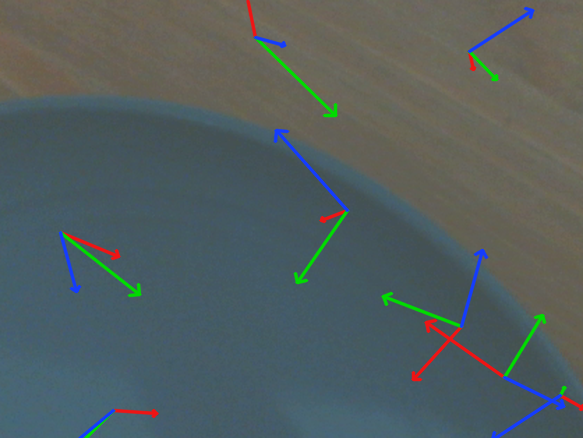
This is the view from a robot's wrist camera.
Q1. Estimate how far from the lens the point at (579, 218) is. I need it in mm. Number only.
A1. 148

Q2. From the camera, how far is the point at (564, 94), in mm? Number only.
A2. 149

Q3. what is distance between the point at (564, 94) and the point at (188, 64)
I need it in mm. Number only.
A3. 71

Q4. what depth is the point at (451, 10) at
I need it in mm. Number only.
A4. 155

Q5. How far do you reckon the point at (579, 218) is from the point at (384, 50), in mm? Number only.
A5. 47

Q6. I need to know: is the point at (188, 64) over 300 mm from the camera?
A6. no

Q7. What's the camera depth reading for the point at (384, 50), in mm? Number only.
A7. 157

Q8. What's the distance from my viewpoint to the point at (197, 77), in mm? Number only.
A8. 166

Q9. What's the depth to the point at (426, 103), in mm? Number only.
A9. 155

